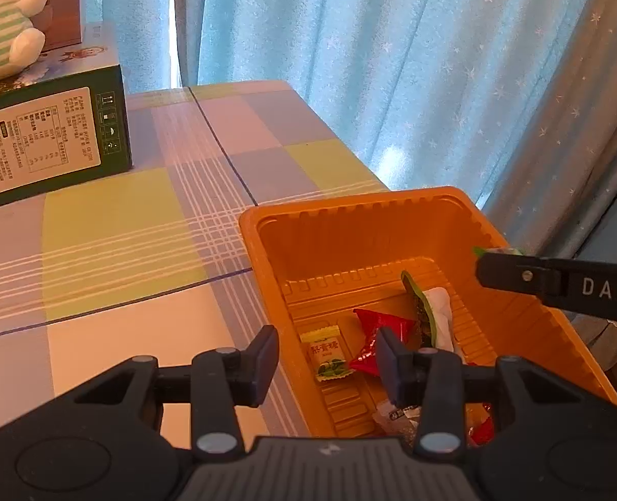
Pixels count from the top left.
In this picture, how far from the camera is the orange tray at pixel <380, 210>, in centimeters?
It's roughly 31.9 cm from the lens.
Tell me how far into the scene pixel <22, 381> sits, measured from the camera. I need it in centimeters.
Maybe 21.7 cm.
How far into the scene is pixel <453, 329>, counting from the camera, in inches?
About 12.2 in.
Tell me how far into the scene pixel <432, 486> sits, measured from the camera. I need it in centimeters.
That's 4.9 cm.
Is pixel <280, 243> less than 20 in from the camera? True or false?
True
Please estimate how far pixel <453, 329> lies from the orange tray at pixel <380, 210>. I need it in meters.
~0.122 m
